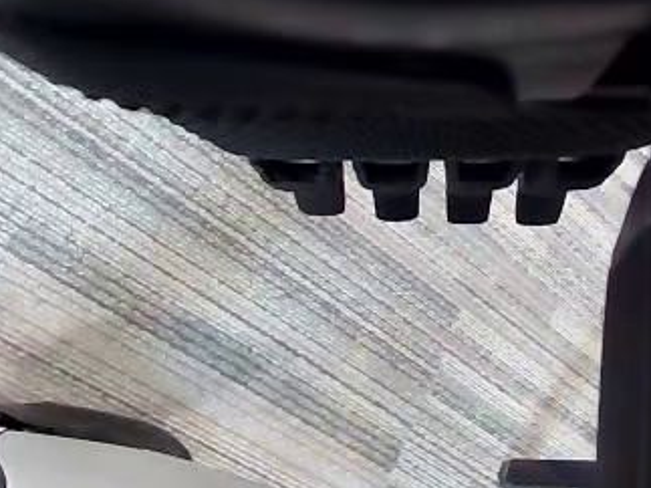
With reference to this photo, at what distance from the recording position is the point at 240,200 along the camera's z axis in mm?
463

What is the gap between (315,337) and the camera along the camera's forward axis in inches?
18.12

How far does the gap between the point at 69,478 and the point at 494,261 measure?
0.42 meters

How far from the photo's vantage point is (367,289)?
483mm

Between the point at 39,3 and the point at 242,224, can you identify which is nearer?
the point at 39,3

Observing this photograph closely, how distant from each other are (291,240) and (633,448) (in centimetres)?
42.5

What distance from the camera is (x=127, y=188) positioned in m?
0.44

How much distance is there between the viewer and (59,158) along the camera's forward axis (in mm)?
433

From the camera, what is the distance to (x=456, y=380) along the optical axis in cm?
49.4

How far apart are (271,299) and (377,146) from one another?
393 mm

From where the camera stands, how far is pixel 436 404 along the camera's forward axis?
484 millimetres

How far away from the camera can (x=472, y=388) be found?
498 millimetres

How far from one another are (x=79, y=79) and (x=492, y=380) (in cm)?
49.7

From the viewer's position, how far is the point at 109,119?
0.45 meters

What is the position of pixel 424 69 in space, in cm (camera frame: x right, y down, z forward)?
(0.8, -1.3, 4.6)

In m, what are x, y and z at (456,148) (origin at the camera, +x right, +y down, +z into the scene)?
(0.014, -0.011, 0.065)

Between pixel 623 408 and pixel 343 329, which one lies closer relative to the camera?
pixel 623 408

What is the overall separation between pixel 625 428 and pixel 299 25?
4.4cm

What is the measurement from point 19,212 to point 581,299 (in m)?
0.47

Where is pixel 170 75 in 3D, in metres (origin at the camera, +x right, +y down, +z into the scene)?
(-0.012, -0.013, 0.052)

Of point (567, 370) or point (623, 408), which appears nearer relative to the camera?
point (623, 408)
